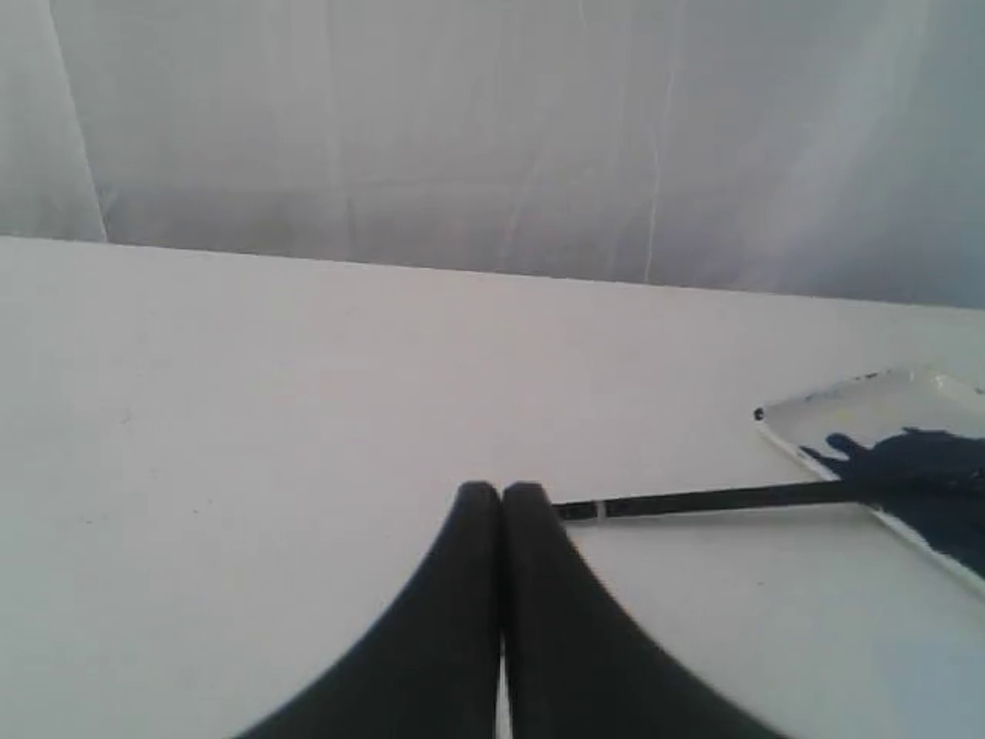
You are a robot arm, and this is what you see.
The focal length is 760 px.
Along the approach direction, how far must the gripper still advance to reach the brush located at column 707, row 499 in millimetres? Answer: The approach-axis offset between the TCP and the brush located at column 707, row 499 is 268 millimeters.
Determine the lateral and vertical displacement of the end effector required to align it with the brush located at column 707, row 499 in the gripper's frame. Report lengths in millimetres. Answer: The alignment correction needed for the brush located at column 707, row 499 in the gripper frame is 120 millimeters right and 165 millimeters down.
